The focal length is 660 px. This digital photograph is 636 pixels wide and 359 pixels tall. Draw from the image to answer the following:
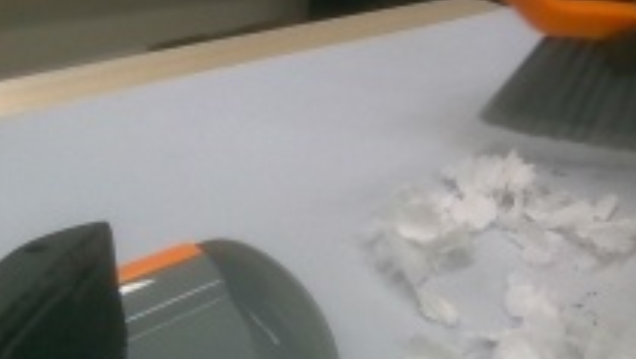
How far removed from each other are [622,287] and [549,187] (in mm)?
81

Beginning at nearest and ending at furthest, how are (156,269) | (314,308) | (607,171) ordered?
(314,308) → (156,269) → (607,171)

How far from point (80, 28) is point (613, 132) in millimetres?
1372

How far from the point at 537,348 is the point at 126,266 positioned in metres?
0.165

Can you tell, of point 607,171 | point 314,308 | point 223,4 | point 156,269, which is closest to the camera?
point 314,308

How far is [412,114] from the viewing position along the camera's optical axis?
1.394 feet

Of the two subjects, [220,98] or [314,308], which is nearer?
[314,308]

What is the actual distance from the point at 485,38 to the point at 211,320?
41.4cm

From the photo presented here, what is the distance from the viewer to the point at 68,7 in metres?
1.499

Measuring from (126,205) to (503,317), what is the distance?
0.178m

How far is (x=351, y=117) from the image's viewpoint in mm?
413

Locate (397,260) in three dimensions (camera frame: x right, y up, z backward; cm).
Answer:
(3.4, -3.5, -28.2)

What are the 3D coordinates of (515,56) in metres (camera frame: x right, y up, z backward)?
(0.162, 0.101, -0.537)

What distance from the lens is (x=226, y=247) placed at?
26.6cm

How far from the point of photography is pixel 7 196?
315 millimetres

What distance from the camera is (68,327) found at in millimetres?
77

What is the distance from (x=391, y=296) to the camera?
268 mm

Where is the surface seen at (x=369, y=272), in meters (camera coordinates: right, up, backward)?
(0.022, -0.040, -0.280)

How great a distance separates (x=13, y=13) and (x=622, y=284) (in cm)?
143.9

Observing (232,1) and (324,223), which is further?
(232,1)

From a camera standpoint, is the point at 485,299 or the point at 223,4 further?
the point at 223,4

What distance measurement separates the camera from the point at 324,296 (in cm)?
26.6

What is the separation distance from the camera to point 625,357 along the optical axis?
241 millimetres
